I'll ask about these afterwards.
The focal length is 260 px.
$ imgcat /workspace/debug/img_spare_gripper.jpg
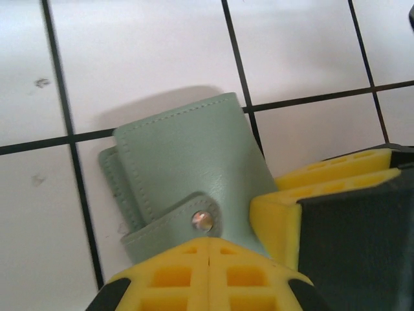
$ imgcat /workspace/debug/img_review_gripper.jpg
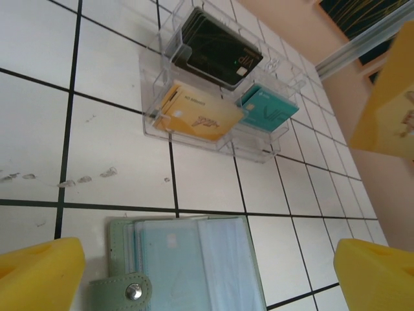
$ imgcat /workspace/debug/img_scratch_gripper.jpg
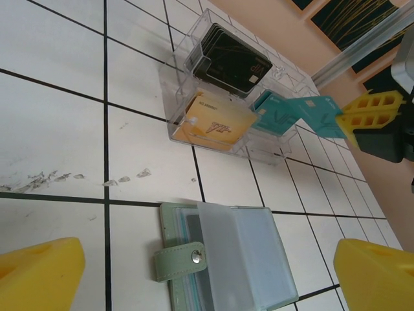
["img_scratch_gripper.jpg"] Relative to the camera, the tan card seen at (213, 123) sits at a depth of 289 mm.
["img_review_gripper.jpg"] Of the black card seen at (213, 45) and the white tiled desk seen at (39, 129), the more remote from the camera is the black card.
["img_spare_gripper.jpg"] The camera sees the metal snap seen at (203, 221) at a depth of 120 mm.
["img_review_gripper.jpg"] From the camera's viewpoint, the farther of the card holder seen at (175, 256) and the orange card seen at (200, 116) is the orange card.
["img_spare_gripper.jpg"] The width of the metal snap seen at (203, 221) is 11 mm.
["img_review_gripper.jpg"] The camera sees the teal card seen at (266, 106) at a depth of 318 mm.
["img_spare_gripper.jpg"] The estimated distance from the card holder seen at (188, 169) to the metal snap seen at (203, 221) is 26 mm.
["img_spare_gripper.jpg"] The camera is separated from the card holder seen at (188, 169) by 126 mm.
